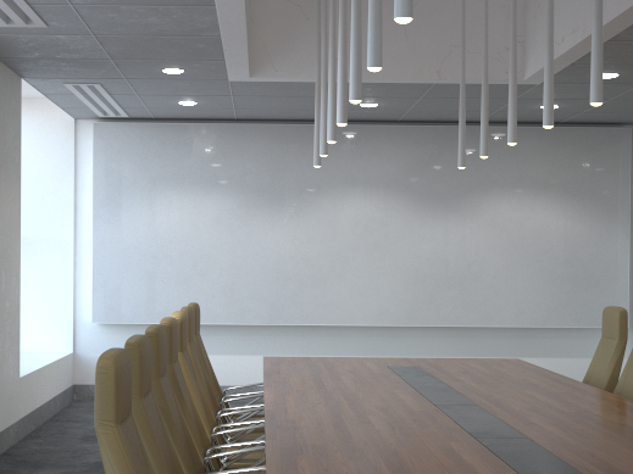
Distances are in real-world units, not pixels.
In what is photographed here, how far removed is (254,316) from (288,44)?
13.3ft

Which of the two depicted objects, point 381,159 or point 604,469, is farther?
point 381,159

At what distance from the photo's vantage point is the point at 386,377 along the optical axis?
8.05m

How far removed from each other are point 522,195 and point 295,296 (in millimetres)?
3050

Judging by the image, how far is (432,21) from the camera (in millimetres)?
10394

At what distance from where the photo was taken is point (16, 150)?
1016 centimetres

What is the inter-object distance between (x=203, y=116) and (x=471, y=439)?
27.9 feet

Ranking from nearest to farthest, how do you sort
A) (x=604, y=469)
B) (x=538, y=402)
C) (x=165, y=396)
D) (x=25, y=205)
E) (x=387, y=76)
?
(x=604, y=469), (x=165, y=396), (x=538, y=402), (x=387, y=76), (x=25, y=205)

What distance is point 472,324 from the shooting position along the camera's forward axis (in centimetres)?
1336

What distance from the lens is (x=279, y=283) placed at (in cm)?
1325

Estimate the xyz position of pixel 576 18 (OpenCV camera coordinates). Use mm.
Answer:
(2051, -1723, 8740)

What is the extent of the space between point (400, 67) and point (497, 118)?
3168mm

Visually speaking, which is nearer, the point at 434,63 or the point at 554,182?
the point at 434,63

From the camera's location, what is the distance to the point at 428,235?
13360mm

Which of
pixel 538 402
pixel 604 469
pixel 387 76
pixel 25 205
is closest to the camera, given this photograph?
pixel 604 469

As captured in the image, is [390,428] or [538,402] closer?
[390,428]

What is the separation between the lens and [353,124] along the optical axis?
1334cm

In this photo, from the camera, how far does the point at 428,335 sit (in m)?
13.5

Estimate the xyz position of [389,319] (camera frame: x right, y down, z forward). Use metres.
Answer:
(0.90, 1.02, 13.31)

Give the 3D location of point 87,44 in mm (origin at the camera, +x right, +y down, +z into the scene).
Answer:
(-1867, -1566, 8794)

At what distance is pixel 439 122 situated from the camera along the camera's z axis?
13.6 meters

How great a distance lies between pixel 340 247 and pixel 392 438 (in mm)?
8123

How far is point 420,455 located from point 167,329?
79.2 inches
